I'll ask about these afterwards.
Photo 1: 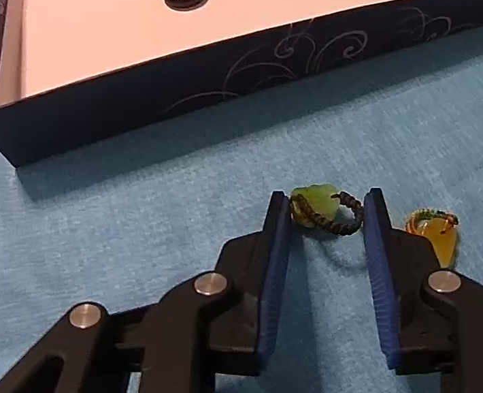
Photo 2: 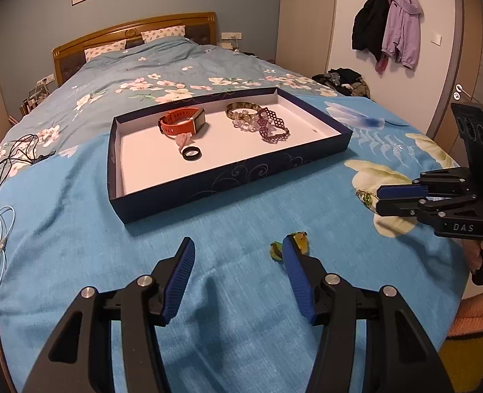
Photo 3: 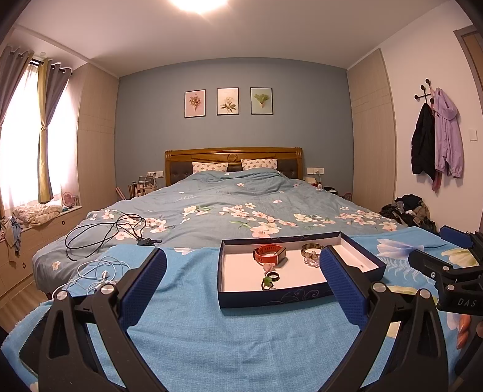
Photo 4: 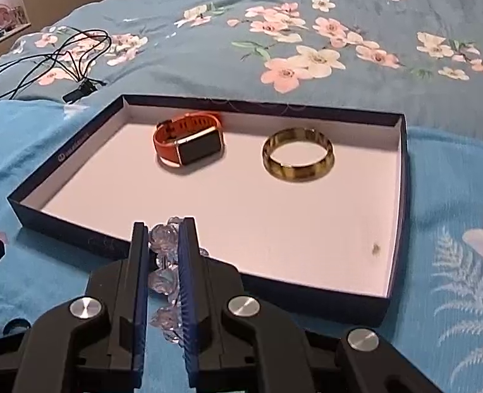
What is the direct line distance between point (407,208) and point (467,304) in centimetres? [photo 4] 9.0 cm
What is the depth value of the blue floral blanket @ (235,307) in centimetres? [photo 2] 12.4 cm
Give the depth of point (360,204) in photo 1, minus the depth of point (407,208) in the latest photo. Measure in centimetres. -14.4 cm
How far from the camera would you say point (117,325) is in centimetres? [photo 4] 7.7 cm
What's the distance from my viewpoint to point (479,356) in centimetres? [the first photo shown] 6.0 cm
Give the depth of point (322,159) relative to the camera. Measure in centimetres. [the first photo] 14.6 cm
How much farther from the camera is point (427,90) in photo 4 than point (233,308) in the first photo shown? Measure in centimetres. 45.0 cm
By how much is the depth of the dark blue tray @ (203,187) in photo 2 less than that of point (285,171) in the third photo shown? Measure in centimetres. 218.4 cm
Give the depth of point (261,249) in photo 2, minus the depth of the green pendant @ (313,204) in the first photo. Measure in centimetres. 2.9 cm
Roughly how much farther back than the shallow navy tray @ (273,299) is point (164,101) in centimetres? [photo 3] 206.0 cm
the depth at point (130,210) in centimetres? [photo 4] 31.3 cm
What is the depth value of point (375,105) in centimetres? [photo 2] 45.5 cm
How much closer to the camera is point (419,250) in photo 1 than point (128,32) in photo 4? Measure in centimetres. 92.2 cm
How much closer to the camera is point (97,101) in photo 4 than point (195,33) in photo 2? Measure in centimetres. 94.8 cm
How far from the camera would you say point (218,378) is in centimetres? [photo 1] 11.5 cm
